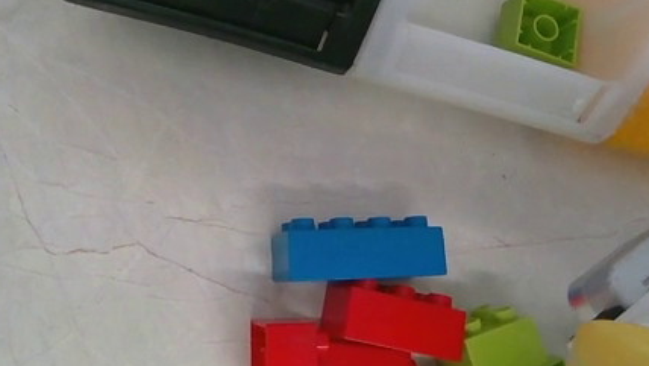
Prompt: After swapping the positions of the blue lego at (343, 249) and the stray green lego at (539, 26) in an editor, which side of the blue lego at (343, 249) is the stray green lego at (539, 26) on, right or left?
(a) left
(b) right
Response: a

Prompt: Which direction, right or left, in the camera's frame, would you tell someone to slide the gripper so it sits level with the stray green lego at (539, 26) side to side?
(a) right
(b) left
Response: a

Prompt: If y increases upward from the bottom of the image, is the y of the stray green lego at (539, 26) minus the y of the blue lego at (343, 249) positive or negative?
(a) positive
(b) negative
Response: a

